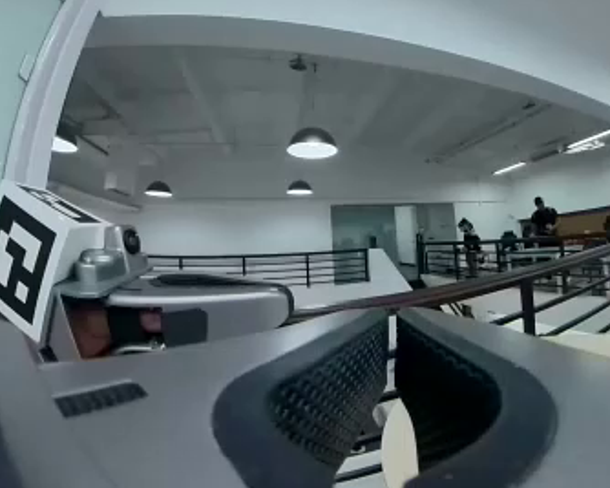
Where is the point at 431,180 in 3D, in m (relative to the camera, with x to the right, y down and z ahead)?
(3.150, -1.560, 6.333)

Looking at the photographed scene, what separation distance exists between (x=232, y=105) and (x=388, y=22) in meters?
3.747

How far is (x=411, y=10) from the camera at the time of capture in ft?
3.345

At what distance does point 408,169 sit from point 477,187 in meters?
1.995

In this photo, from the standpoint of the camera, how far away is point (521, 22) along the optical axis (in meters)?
1.080

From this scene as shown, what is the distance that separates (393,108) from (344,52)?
11.386 ft

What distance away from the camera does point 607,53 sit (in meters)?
1.187

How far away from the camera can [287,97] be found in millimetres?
3951

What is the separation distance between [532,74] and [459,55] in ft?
1.941

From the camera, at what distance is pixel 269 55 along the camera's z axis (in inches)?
116.23

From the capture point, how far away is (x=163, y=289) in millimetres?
178

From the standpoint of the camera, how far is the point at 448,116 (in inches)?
163.66

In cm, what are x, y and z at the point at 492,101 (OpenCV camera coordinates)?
(302.9, -233.1, 345.3)

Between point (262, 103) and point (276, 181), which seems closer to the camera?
point (262, 103)

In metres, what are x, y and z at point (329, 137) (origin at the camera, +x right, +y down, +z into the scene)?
(0.213, -1.061, 2.684)

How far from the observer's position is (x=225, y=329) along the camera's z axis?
170 millimetres

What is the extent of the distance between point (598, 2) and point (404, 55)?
3136 millimetres

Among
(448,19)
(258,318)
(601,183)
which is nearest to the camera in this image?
(258,318)

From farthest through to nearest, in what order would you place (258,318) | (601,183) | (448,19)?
(601,183)
(448,19)
(258,318)

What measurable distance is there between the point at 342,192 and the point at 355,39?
5294 mm

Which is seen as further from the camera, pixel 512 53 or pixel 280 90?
pixel 280 90

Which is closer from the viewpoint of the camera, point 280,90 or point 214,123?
point 280,90

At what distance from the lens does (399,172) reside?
6.313 meters
